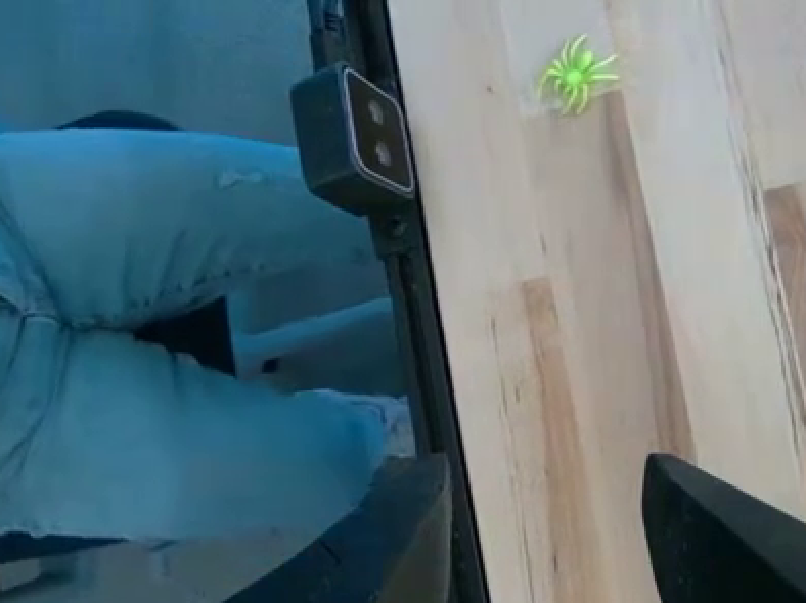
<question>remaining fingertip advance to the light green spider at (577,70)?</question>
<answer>Around 8 inches</answer>
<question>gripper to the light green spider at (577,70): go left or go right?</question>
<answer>Right</answer>
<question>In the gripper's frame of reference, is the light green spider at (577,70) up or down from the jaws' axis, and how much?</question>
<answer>Up 3 inches</answer>
